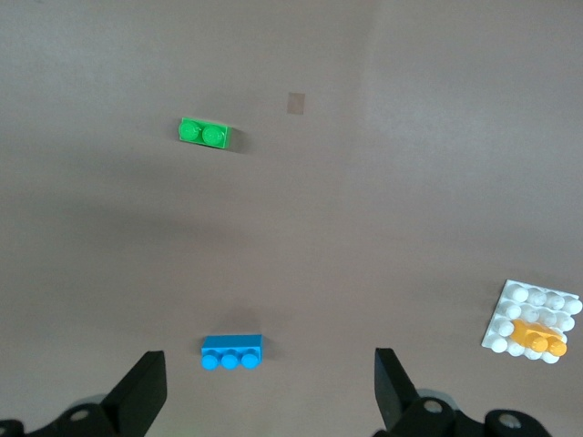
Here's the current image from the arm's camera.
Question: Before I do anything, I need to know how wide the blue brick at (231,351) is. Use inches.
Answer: 2.2

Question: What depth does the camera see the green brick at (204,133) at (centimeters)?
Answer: 48.0

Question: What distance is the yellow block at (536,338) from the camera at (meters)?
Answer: 0.564

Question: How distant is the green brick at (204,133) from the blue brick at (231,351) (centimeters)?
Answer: 34.7

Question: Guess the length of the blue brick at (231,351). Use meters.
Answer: 0.100

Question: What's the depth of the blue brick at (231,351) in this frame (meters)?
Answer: 0.575

